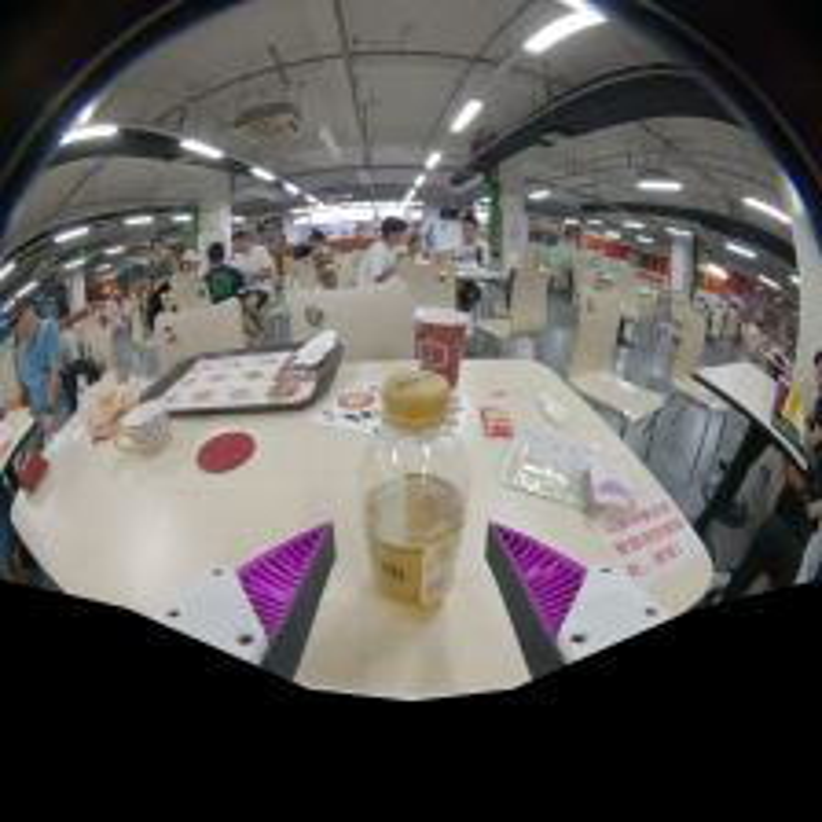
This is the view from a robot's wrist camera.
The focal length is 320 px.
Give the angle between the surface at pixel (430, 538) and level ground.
86 deg.
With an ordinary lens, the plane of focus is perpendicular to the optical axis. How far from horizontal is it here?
59 deg.
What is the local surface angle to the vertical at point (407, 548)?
3 deg.
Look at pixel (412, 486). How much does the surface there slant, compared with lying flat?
65 deg.
